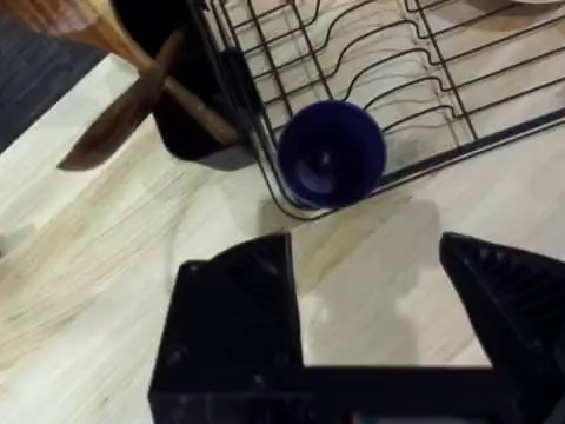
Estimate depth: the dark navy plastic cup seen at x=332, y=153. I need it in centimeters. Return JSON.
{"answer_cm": 38.4}
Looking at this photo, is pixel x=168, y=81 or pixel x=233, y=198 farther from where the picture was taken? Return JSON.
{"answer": "pixel x=233, y=198"}
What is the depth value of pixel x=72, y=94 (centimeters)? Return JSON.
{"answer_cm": 43.7}
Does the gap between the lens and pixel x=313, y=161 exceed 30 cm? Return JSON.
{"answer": true}
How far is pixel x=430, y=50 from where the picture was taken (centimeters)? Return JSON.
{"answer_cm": 42.5}
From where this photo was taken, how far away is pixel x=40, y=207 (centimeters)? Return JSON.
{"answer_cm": 43.0}
